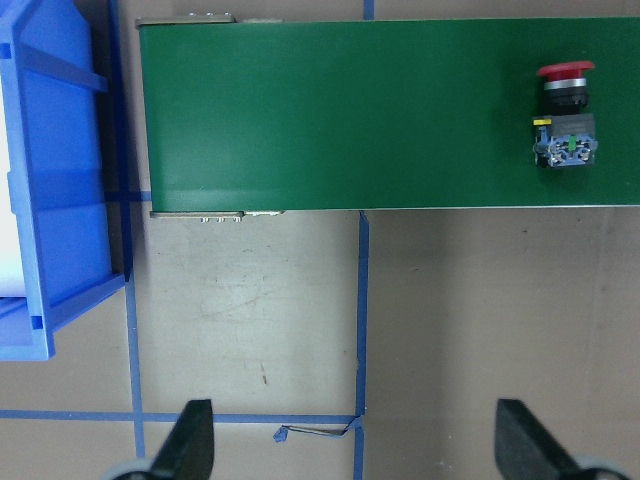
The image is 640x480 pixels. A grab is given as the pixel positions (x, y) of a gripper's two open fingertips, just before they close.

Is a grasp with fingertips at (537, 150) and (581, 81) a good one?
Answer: No

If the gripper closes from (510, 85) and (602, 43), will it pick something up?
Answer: No

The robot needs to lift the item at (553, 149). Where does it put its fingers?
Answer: [[520, 115], [597, 116]]

